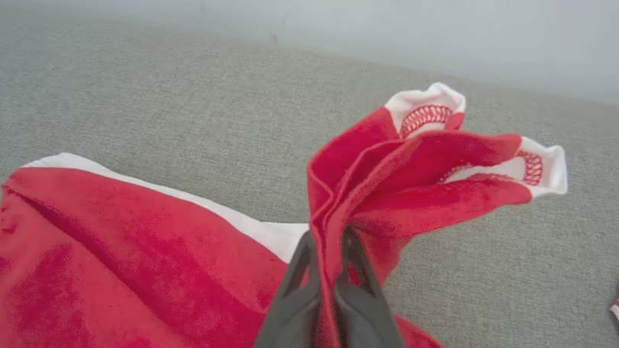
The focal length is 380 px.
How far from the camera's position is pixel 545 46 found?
1.399 ft

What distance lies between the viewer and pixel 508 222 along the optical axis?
229mm

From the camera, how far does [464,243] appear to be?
219mm

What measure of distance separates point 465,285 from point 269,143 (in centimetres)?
16.0

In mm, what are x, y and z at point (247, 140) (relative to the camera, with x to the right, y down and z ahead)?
(-43, -23, 273)

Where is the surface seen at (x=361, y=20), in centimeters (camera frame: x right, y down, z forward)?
(6.3, -18.0, 46.6)

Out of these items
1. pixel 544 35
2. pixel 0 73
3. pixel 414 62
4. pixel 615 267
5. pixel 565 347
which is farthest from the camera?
pixel 414 62

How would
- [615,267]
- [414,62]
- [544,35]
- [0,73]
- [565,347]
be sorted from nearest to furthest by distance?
1. [565,347]
2. [615,267]
3. [0,73]
4. [544,35]
5. [414,62]

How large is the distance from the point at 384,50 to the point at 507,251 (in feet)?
1.102

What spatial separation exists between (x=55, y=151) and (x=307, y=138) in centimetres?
16.8

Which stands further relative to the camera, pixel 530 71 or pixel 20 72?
pixel 530 71

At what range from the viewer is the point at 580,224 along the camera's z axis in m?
0.229

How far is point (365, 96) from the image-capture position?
1.014ft

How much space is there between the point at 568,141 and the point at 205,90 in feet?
0.941

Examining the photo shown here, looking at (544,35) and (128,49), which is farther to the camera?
(544,35)

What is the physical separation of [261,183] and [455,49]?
335 mm

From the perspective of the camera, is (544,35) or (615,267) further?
(544,35)

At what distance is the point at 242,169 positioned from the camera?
0.255m

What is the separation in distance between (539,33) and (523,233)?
0.985 ft

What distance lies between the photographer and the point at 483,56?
1.495 ft

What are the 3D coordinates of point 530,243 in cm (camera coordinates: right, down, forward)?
(14.0, 4.3, 22.0)

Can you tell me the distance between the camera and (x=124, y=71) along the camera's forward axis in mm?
326

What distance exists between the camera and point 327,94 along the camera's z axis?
31.0 cm
